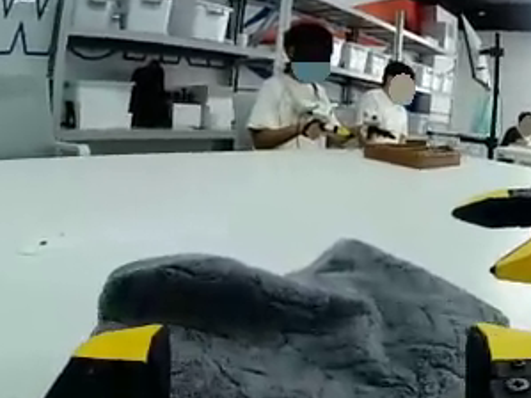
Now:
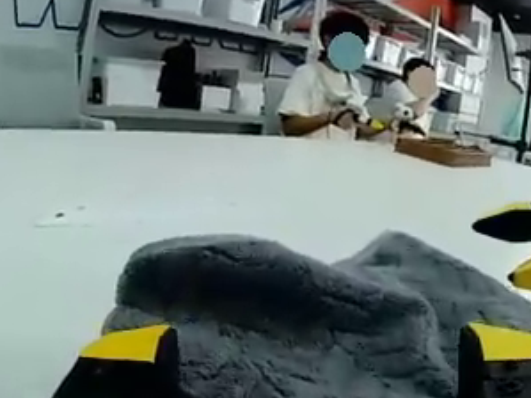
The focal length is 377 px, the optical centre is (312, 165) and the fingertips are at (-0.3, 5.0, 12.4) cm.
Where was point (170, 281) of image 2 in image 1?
[141, 297]
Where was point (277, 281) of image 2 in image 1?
[232, 291]
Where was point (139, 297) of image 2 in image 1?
[117, 312]
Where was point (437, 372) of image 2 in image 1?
[375, 364]
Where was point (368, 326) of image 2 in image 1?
[314, 326]
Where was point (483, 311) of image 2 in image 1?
[426, 308]
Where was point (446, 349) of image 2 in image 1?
[388, 344]
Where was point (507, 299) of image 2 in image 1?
[452, 296]
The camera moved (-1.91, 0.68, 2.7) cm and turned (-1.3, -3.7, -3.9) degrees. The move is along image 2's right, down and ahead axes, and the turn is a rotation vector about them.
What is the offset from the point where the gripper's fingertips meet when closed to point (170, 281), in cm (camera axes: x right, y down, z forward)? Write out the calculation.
In image 1: (141, 297)
Lens distortion: too large to triangulate
Depth by eye ≈ 15.8 cm
Right of the camera ≈ -6.5 cm
Down from the camera ≈ 5.3 cm
Offset = (right, down, depth) − fingertips = (-6.5, 5.3, 15.8) − (-0.3, 5.0, 12.4) = (-6.2, 0.3, 3.4) cm
Is that point where the fingertips would close? no
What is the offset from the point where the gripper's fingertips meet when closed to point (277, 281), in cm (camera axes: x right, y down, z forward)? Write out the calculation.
In image 1: (232, 291)
Lens distortion: too large to triangulate
Depth by eye ≈ 17.0 cm
Right of the camera ≈ -1.6 cm
Down from the camera ≈ 5.4 cm
Offset = (right, down, depth) − fingertips = (-1.6, 5.4, 17.0) − (-0.3, 5.0, 12.4) = (-1.3, 0.4, 4.6) cm
Is that point where the fingertips would close? no
